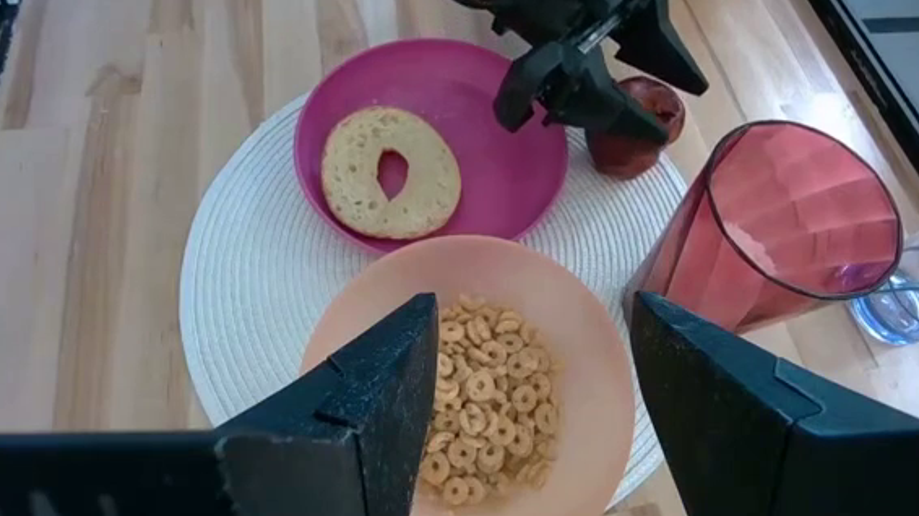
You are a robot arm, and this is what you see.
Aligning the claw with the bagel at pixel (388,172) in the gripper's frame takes 8.9 cm left and 3.7 cm down.
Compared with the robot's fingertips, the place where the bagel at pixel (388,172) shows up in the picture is higher.
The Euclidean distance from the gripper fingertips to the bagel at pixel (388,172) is 29.3 cm.
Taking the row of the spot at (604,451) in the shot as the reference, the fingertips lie above it.
